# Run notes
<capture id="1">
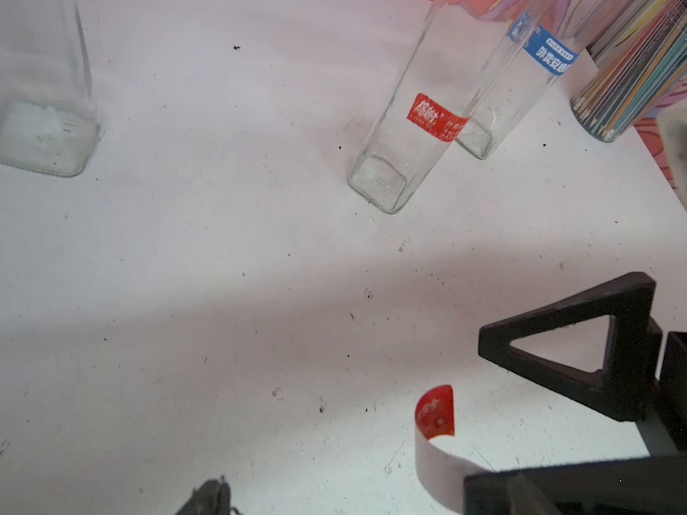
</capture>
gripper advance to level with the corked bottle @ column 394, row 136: 0.23 m
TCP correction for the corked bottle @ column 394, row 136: right: 0.02 m; up: 0.05 m
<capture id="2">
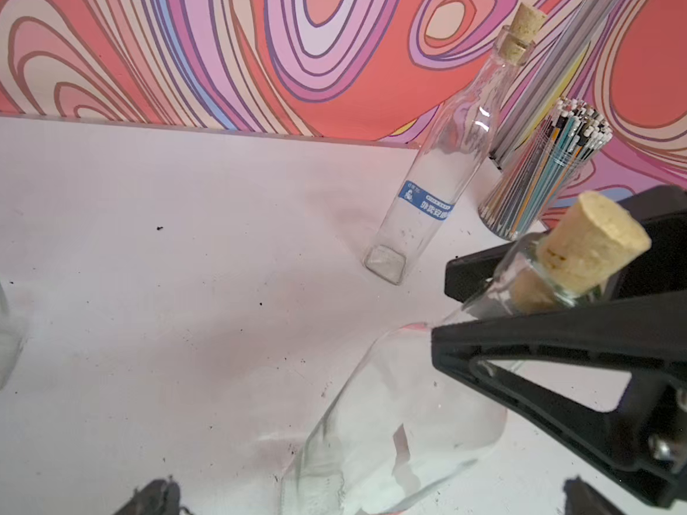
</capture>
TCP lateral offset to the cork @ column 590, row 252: right: 0.06 m
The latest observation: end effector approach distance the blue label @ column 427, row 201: 0.31 m
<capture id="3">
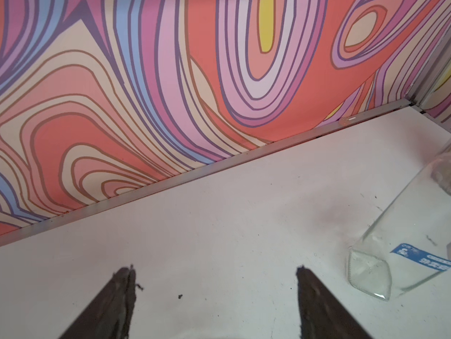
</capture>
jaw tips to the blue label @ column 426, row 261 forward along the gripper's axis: 0.09 m
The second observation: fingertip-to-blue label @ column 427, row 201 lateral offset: right: 0.06 m
